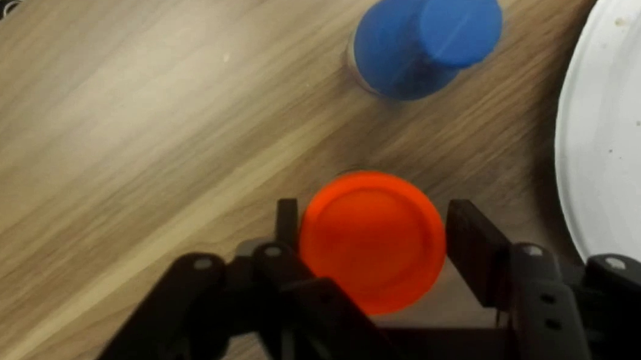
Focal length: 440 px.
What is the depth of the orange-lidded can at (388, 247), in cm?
15.5
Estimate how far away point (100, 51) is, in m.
0.200
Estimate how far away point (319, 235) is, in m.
0.157
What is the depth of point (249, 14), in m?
0.194
